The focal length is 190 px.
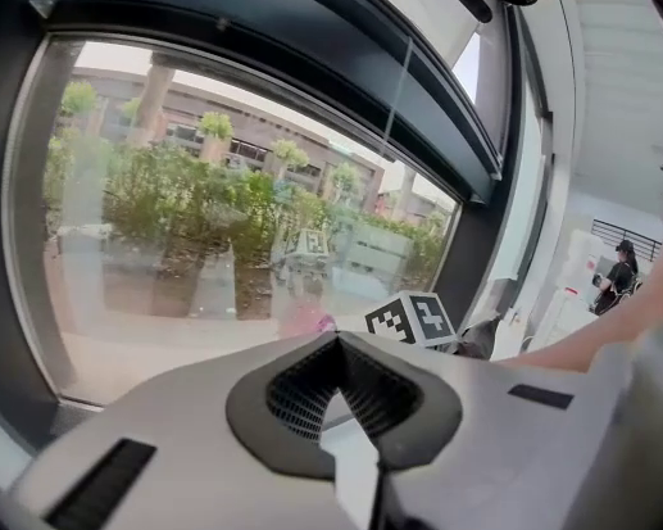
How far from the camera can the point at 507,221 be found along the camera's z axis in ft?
1.249

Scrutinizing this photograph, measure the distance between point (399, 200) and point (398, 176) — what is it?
50mm

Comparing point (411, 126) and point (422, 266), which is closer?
point (411, 126)

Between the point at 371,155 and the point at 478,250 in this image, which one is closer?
the point at 371,155

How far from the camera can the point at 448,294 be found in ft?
1.626

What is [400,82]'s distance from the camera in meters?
0.154

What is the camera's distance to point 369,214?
0.340m

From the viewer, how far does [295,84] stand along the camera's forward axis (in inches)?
6.20

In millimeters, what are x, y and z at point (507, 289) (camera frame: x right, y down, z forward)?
(1749, 298, 1544)

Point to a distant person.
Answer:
[620,275]

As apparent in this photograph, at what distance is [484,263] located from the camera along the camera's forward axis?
41.6 centimetres

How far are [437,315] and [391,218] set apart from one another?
223 mm

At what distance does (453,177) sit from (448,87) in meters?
0.194

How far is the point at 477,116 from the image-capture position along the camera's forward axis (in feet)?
0.741

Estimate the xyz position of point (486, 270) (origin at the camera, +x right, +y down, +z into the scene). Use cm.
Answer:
(39.2, 2.3, 41.3)

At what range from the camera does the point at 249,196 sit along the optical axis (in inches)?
9.20

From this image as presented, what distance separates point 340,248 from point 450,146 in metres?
0.252

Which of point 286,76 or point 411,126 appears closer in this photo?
point 286,76
